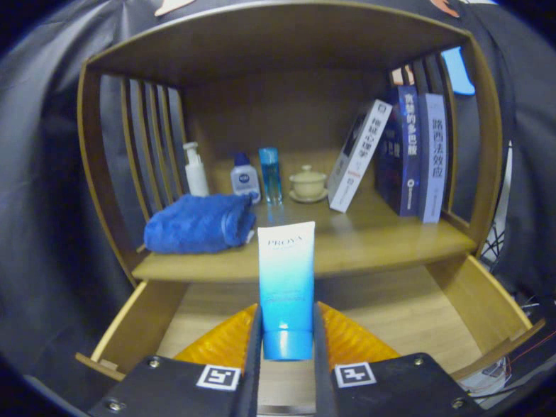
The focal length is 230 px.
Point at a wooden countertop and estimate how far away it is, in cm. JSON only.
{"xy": [383, 238], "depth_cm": 33.5}
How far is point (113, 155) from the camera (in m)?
0.54
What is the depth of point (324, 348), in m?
0.09
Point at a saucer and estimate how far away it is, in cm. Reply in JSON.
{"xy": [308, 198], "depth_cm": 49.7}
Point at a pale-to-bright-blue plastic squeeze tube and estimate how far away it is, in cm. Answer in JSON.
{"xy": [286, 284], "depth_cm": 14.3}
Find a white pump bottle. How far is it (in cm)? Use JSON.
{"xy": [196, 171], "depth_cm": 46.5}
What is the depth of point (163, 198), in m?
0.41
